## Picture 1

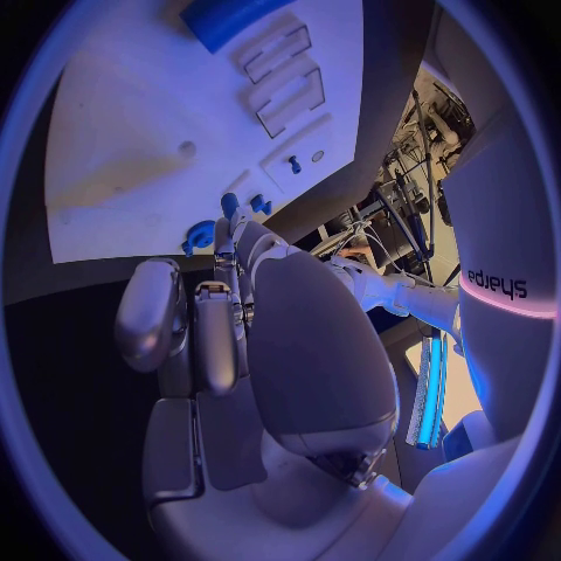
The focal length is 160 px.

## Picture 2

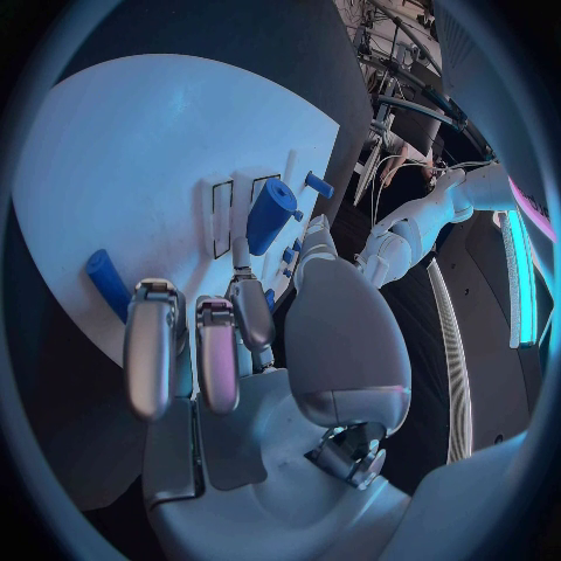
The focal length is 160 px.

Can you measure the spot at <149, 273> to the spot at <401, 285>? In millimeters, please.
About 2119 millimeters

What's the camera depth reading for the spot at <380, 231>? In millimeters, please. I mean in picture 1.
About 1359 millimeters

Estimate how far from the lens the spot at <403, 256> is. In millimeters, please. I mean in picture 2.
About 257 millimeters

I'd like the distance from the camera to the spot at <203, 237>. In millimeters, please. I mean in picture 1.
About 264 millimeters

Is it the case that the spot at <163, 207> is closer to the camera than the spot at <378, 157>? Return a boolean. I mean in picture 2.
True

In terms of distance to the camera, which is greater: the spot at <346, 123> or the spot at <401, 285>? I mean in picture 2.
The spot at <401, 285>

